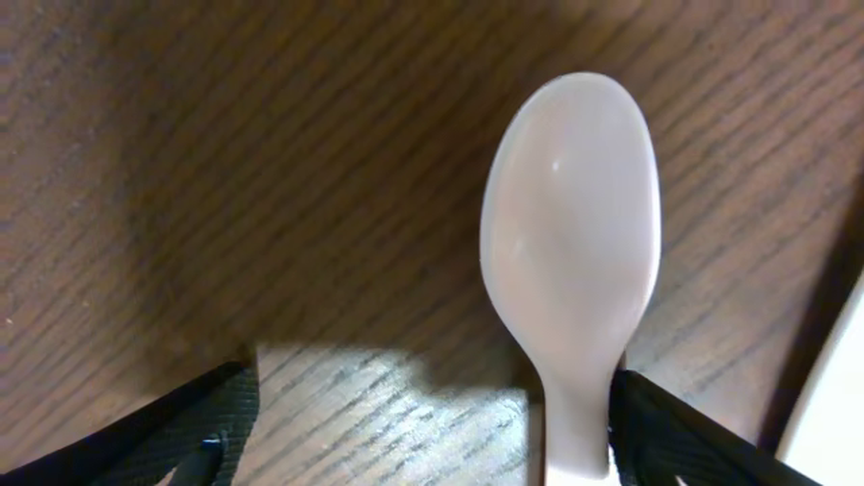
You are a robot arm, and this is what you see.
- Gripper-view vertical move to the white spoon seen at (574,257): up
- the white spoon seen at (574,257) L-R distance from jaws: 2.7 cm to the right
